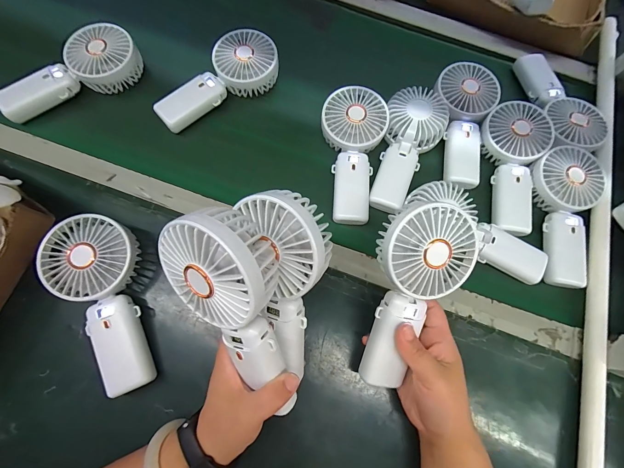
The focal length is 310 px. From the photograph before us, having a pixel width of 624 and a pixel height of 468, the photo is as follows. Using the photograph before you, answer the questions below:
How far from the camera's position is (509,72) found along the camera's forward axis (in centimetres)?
49.3

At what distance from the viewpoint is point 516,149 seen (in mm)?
407

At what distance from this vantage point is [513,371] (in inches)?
13.61

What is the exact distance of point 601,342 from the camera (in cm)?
34.6

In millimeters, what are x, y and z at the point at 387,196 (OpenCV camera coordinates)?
(97, -48, 392)

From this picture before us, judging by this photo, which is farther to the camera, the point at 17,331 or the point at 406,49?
the point at 406,49

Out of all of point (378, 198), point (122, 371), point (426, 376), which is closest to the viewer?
point (426, 376)

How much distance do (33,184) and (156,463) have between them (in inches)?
13.82

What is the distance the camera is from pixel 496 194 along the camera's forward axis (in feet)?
1.336

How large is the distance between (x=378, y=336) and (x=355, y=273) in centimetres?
9.6

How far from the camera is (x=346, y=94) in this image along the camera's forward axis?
0.411 meters

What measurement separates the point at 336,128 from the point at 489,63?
30.9 centimetres

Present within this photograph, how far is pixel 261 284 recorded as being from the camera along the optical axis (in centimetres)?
20.5

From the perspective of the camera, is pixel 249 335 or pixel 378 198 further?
pixel 378 198

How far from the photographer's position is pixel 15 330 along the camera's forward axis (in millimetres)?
323

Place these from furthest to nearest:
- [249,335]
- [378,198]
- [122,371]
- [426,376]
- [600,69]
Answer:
[600,69], [378,198], [122,371], [426,376], [249,335]

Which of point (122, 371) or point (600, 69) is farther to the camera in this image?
point (600, 69)

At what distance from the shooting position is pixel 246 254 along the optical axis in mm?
196

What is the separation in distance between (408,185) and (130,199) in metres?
0.352

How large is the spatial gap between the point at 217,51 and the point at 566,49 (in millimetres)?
541

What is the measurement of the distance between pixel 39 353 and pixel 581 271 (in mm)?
627

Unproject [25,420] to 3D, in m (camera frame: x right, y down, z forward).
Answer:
(-0.283, 0.184, 0.303)

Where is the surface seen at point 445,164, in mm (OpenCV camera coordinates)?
(184, -95, 421)
